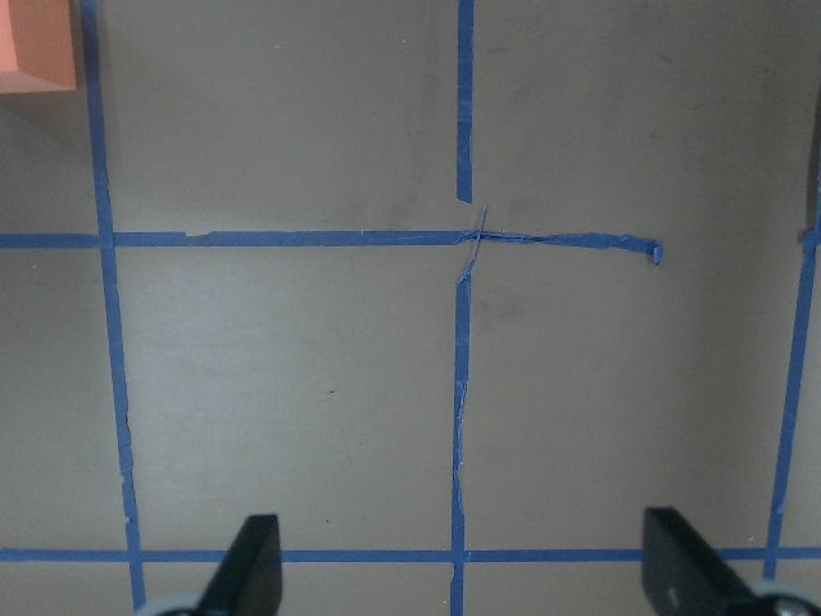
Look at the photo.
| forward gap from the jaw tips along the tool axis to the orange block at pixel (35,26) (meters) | 0.202 |
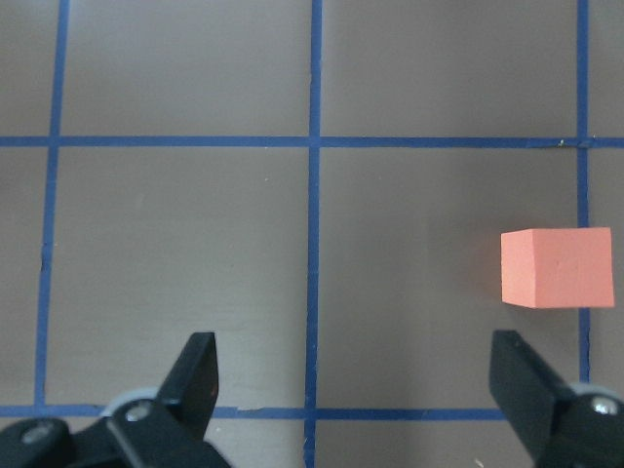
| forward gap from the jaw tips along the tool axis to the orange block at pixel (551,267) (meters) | 0.185 |
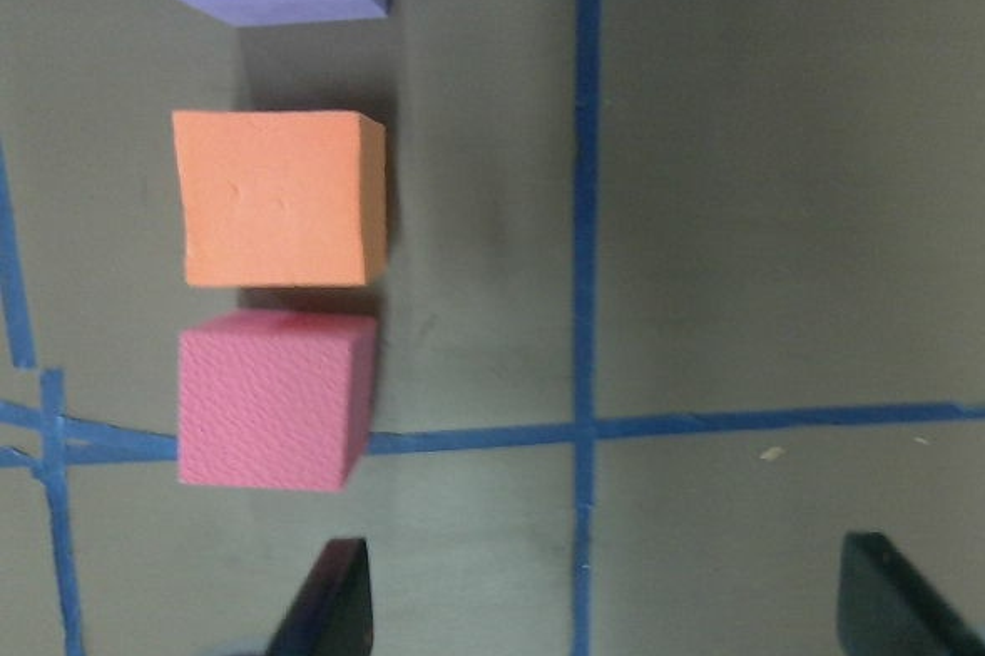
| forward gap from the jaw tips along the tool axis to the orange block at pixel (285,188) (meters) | 0.115 |
